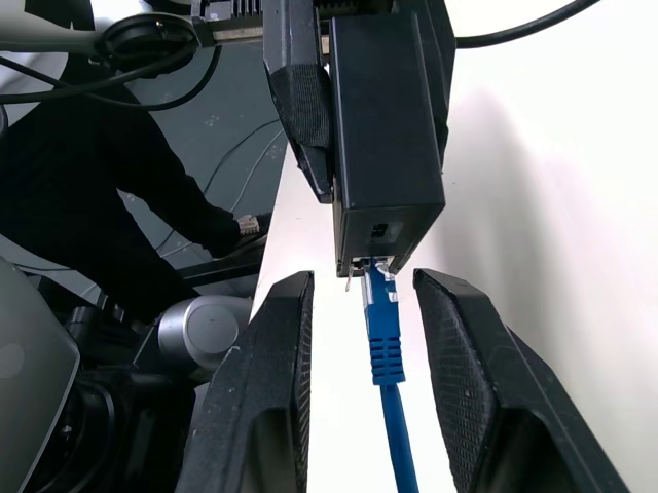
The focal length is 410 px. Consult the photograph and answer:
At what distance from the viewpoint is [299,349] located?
0.222 feet

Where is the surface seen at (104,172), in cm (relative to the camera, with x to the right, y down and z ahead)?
(-42.0, -13.5, 76.8)

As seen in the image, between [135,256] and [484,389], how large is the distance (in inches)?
35.40

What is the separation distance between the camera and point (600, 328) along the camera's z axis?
0.671ft

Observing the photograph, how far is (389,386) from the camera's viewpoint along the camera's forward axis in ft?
0.325

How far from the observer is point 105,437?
0.330 m

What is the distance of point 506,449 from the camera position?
0.061 meters

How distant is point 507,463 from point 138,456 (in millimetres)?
377

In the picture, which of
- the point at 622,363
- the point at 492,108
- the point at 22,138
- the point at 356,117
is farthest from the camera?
the point at 22,138

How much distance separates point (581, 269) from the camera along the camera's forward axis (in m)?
0.222

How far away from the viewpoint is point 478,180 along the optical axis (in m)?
0.270

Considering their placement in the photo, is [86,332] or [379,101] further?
[86,332]

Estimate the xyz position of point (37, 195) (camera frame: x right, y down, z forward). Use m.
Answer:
(-0.476, -0.079, 0.666)

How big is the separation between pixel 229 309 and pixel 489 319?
1.340 ft

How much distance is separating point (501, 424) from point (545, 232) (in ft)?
0.685

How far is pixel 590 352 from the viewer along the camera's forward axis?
20.1 centimetres

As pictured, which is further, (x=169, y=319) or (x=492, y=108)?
(x=169, y=319)
